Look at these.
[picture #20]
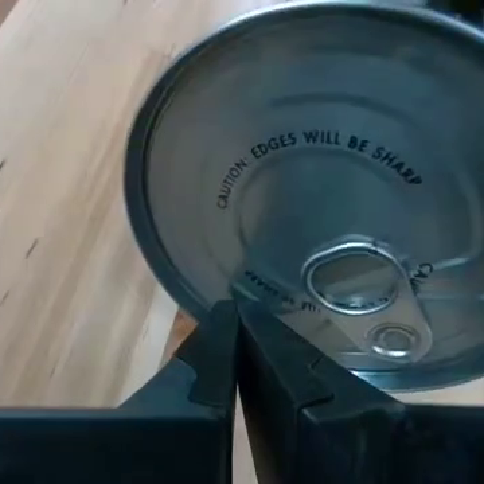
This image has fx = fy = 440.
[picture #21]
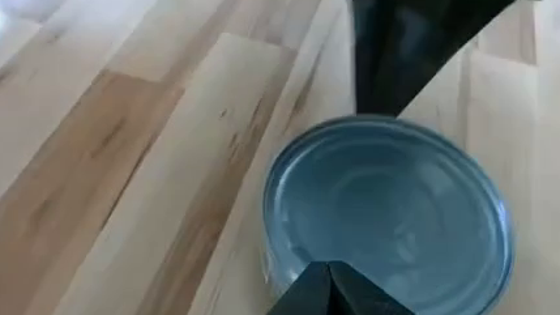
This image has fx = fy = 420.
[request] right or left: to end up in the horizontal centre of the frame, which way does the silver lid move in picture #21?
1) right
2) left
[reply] 2
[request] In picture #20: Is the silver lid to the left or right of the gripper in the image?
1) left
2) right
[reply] 2
